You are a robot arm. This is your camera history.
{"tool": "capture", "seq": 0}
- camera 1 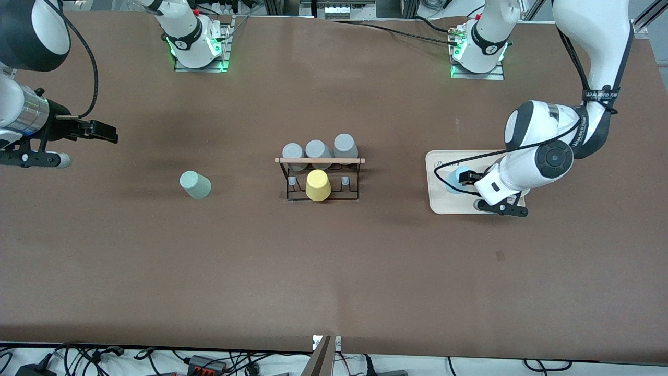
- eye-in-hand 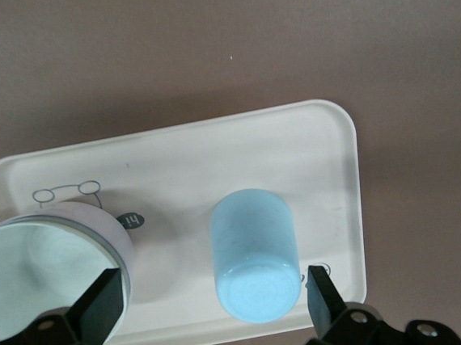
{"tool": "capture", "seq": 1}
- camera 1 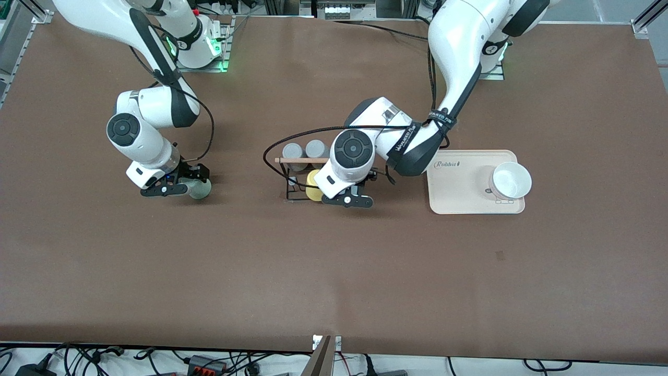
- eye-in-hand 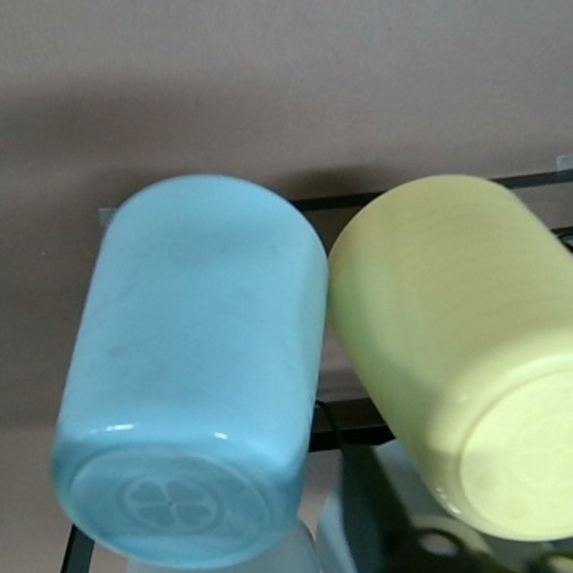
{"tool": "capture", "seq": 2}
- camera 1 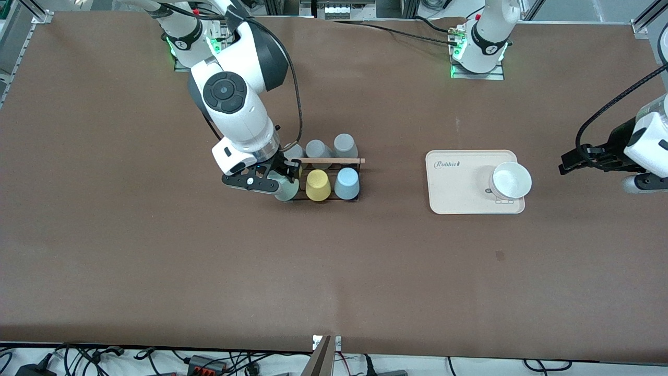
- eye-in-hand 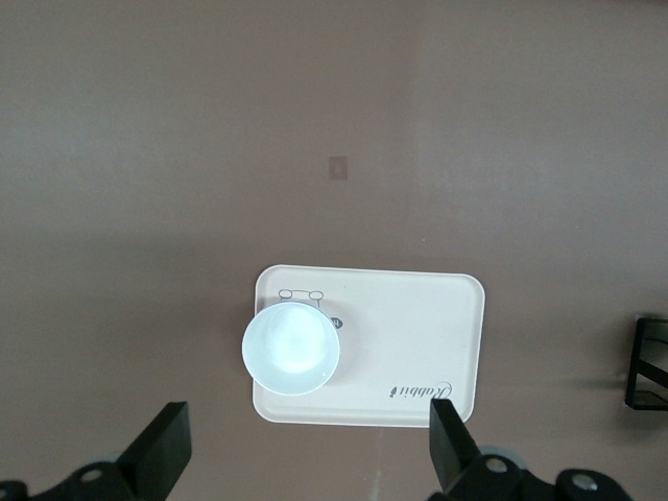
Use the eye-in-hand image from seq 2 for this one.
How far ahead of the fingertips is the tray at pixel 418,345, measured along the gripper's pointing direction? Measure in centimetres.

The remaining forward travel before the fingers are even with the tray at pixel 418,345 is 38.4 centimetres.

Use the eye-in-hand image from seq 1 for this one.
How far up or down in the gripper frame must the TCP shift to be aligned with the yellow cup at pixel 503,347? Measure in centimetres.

In the end effector frame, the vertical misalignment between the approach axis and the yellow cup at pixel 503,347 is 4.1 centimetres up.

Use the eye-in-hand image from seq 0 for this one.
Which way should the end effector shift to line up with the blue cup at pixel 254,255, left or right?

Relative to my fingers, the blue cup at pixel 254,255 is on my right.

